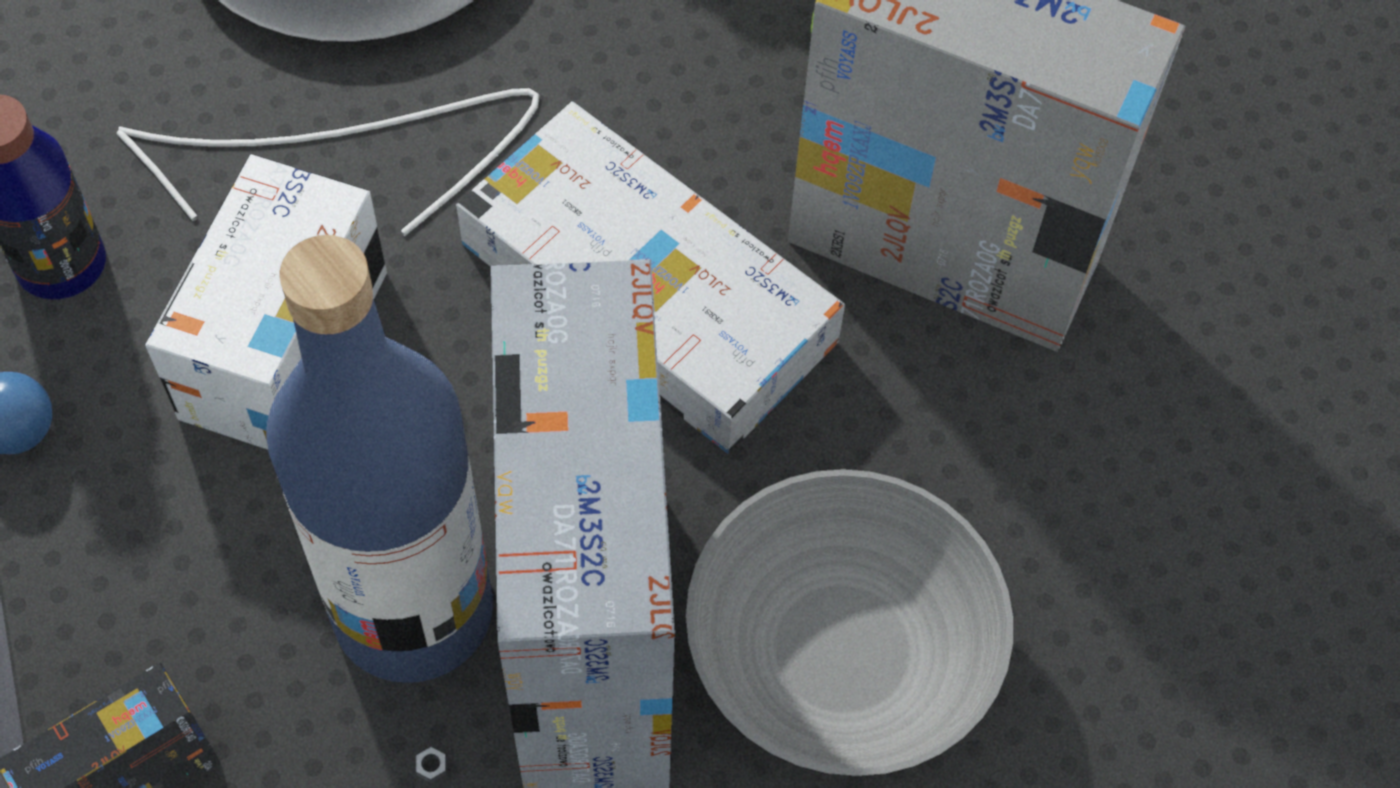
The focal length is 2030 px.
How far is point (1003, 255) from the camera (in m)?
0.983
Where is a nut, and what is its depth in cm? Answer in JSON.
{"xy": [429, 755], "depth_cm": 92.0}
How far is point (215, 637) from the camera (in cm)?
94.9
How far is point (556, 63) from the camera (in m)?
1.111
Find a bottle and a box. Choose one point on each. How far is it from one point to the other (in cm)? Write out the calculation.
Bottle: at (377, 476), depth ≈ 76.7 cm
Box: at (976, 146), depth ≈ 92.2 cm
Difference across the image ≈ 28.6 cm
Depth difference = 92.2 - 76.7 = 15.5 cm
Straight-line distance = sqrt(difference across the image^2 + depth difference^2) = sqrt(28.6^2 + 15.5^2) = 32.5 cm
